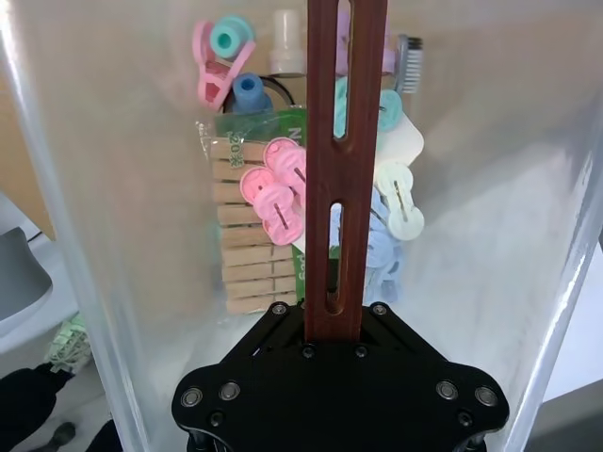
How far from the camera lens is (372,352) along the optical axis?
0.398 ft

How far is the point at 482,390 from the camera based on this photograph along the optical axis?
108 millimetres

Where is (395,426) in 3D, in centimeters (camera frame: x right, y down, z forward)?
(2.6, 5.4, 9.9)

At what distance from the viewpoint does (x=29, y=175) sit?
35.2 cm

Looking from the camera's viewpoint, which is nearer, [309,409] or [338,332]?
[309,409]

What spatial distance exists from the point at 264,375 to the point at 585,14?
0.378m

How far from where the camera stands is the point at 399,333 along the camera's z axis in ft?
0.453

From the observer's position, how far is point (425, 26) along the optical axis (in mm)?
306

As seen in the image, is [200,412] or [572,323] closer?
[200,412]

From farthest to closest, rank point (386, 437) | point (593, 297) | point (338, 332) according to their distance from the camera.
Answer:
point (593, 297)
point (338, 332)
point (386, 437)

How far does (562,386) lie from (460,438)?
0.463 meters

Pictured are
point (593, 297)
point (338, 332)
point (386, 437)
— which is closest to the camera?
point (386, 437)

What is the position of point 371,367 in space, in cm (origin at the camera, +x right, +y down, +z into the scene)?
(2.3, 4.4, 11.6)

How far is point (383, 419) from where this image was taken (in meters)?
0.101

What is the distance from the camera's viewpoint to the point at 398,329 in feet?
0.458

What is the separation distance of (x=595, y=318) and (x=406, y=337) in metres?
0.393

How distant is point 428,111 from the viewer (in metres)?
0.333

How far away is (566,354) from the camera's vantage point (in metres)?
0.421

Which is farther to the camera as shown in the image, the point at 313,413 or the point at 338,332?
the point at 338,332

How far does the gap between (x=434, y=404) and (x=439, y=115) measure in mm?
290

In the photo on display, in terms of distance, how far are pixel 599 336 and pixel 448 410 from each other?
17.02 inches

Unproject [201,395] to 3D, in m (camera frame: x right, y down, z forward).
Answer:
(-0.029, 0.050, 0.109)
